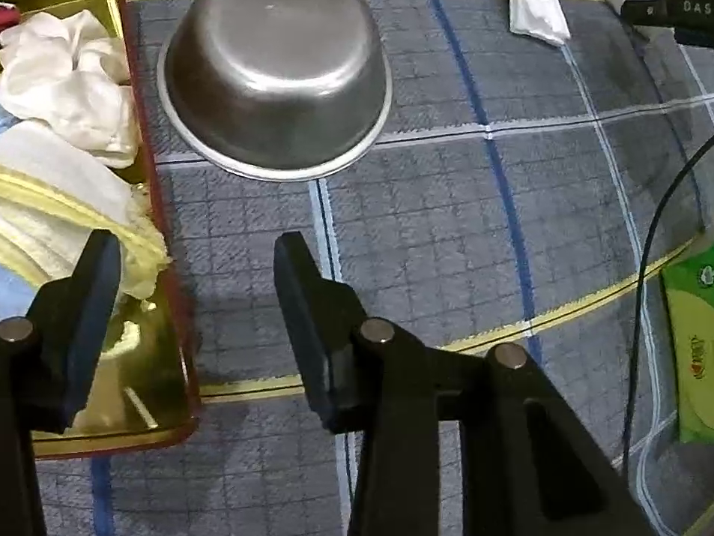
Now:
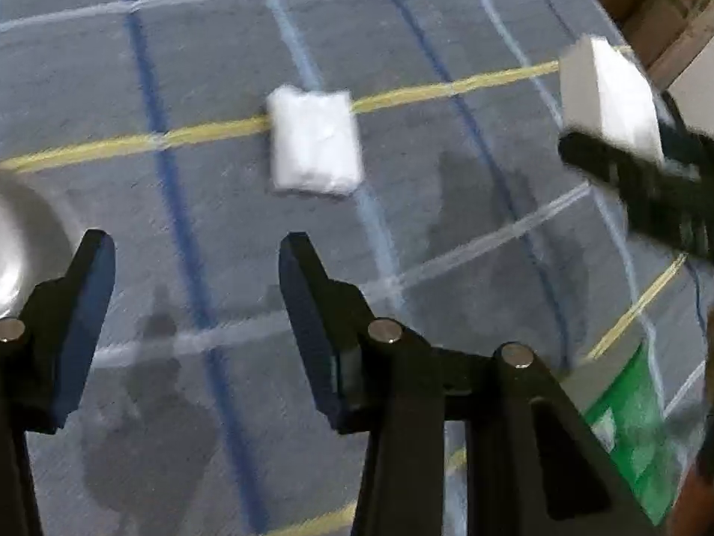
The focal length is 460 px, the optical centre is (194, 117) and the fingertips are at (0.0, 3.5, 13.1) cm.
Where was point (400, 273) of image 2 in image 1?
[599, 113]
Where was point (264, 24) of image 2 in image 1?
out of view
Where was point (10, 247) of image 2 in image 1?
[361, 22]
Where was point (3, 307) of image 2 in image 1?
[358, 67]
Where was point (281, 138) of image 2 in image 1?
out of view
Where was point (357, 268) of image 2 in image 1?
[573, 101]
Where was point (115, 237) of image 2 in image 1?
[407, 44]
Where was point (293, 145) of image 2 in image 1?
[525, 0]
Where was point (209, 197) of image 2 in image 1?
[469, 29]
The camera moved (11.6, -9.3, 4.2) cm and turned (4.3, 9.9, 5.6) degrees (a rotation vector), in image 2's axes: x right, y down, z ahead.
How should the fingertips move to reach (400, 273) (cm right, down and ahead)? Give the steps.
In image 1: (599, 113)
Lens distortion: too large to triangulate
Estimated depth: about 22.0 cm
Right of the camera: about 11.1 cm
Down from the camera: about 8.4 cm
Offset = (right, down, depth) - fingertips = (11.1, 8.4, 22.0) - (0.0, 3.5, 13.1) = (11.1, 4.9, 8.9) cm
Between the fingers? no
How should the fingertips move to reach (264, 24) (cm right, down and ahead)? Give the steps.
In image 1: out of view, so can't triangulate
Estimated depth: about 30.9 cm
Right of the camera: about 4.8 cm
Down from the camera: about -6.4 cm
Offset = (right, down, depth) - fingertips = (4.8, -6.4, 30.9) - (0.0, 3.5, 13.1) = (4.8, -9.9, 17.8) cm
Between the fingers? no
